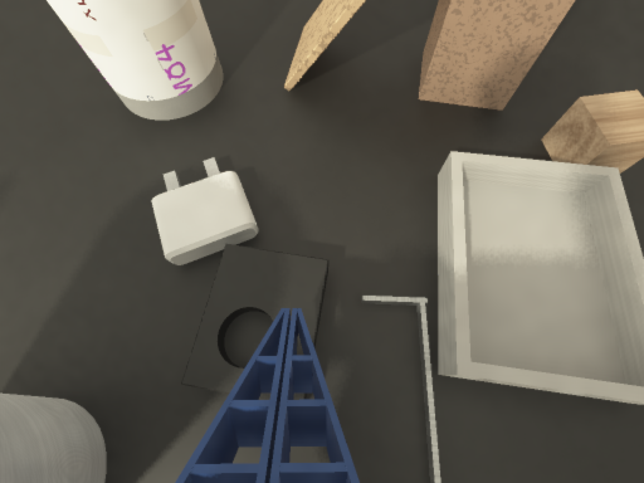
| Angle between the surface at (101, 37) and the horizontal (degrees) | 90° |
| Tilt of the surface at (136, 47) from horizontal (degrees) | 90° |
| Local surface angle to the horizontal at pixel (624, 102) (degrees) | 0° |
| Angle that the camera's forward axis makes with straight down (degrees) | 23° |
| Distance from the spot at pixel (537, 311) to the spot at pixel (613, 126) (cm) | 9.6cm |
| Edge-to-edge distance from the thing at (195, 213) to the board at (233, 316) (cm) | 0.4cm |
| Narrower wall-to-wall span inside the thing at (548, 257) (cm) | 6.9cm |
